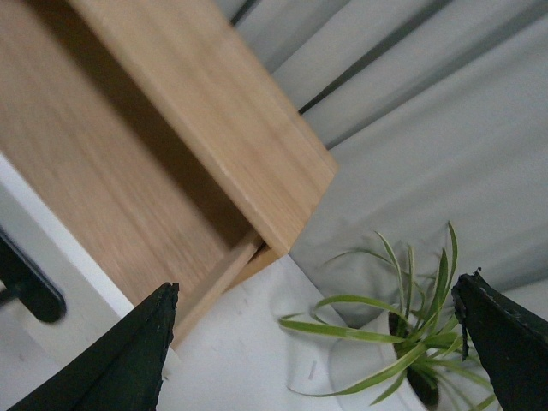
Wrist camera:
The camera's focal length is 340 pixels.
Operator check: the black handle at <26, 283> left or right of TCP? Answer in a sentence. The black handle at <26, 283> lies to the gripper's left.
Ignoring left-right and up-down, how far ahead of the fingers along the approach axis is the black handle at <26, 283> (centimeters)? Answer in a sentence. Looking down the gripper's axis, the fingertips are behind the black handle at <26, 283> by 4.8 centimeters.
